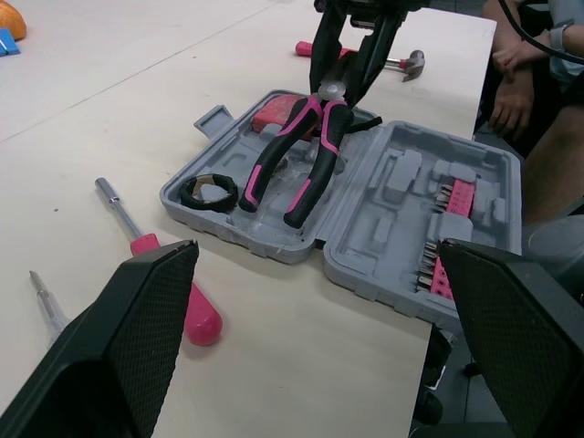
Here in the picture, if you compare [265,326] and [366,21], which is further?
[366,21]

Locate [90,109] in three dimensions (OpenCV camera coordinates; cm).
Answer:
(-21.6, -12.4, 39.0)

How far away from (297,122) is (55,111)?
0.933ft

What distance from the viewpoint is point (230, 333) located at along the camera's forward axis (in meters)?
0.212

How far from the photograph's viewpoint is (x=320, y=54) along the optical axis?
0.901ft

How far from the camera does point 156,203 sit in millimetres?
287

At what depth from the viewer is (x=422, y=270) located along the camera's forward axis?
0.770 feet

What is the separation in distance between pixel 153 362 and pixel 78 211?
0.249 meters

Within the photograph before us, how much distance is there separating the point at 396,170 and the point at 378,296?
0.125 metres

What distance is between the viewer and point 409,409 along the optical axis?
0.612ft

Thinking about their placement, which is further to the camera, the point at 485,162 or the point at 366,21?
the point at 485,162

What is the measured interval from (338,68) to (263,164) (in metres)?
0.102

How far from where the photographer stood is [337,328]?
0.217 m

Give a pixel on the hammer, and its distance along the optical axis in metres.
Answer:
(412, 62), 0.487 metres

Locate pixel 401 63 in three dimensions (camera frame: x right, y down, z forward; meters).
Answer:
(0.156, -0.222, 0.495)

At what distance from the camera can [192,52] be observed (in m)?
0.512

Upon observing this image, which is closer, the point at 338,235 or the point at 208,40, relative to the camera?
the point at 338,235

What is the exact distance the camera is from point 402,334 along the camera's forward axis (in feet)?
0.708
